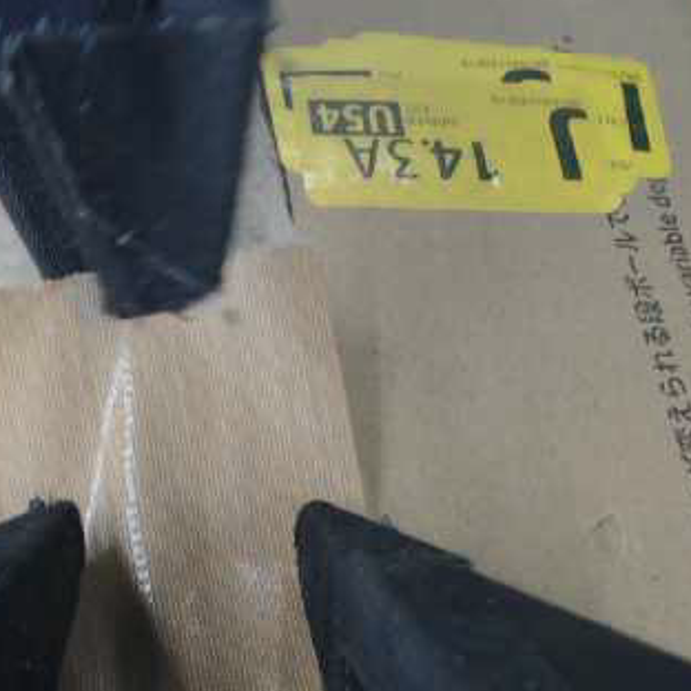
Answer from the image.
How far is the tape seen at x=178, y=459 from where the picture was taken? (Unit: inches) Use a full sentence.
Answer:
Seen from the camera, the tape seen at x=178, y=459 lies at a depth of 6.3 inches.
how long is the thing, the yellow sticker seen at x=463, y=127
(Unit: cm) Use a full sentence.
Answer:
Taking its longest dimension, the yellow sticker seen at x=463, y=127 measures about 5.7 centimeters.
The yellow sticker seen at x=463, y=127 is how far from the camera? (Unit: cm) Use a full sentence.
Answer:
The yellow sticker seen at x=463, y=127 is at a depth of 20.8 centimeters.
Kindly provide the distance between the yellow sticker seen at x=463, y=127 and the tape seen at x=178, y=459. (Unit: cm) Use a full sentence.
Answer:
Going straight from the yellow sticker seen at x=463, y=127 to the tape seen at x=178, y=459 covers 7.9 centimeters.
